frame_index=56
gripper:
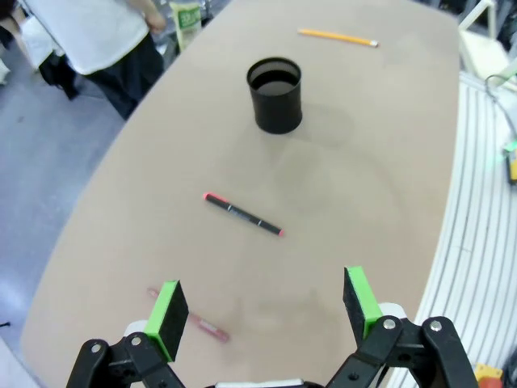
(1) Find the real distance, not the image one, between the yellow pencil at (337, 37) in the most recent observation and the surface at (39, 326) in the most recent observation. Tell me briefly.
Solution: Straight line: 85.6 centimetres.
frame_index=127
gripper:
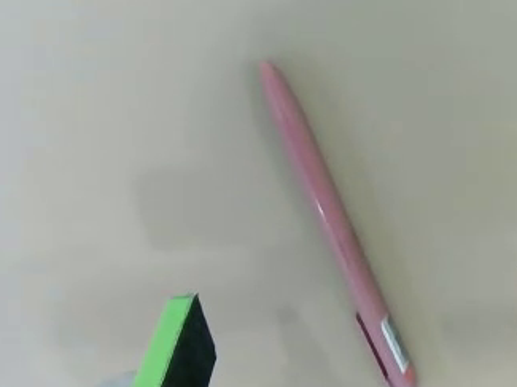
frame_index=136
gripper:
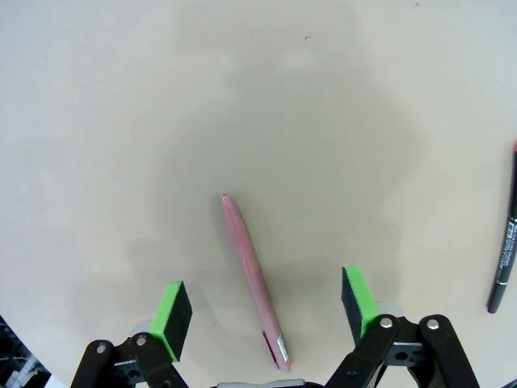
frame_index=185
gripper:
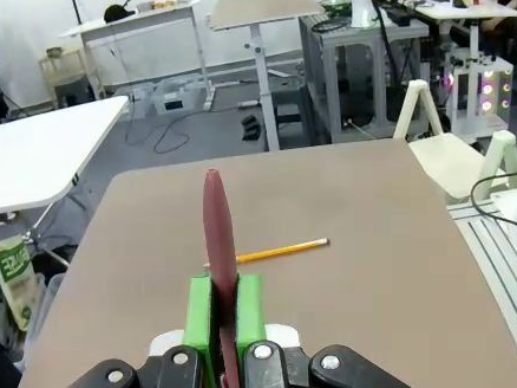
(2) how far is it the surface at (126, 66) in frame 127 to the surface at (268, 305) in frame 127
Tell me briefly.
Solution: 10.1 centimetres or so.
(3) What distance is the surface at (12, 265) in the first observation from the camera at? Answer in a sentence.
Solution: I'd say 154.3 centimetres.
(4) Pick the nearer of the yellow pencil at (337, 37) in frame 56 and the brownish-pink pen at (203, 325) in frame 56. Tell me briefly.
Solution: Looks like the brownish-pink pen.
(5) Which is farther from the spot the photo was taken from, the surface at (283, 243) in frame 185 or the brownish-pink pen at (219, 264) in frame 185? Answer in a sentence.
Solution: I'd go with the surface at (283, 243) in frame 185.
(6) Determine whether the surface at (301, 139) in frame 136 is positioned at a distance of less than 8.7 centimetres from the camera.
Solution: No
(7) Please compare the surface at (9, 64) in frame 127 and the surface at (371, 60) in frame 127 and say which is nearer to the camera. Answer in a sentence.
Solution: The surface at (371, 60) in frame 127 is nearer.
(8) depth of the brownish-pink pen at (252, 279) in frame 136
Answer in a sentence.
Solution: It's 15.8 centimetres away.
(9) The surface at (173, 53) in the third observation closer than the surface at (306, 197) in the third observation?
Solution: Yes
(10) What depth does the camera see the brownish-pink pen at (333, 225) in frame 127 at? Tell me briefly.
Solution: Around 19.1 centimetres.
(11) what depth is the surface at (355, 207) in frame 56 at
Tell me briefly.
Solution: About 42.2 centimetres from the camera.
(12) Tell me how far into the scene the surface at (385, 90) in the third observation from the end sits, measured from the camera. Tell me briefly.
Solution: Depth: 17.0 centimetres.
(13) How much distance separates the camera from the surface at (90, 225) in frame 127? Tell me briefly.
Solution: About 22.0 centimetres from the camera.
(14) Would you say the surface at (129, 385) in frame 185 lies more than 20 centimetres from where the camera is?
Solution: No
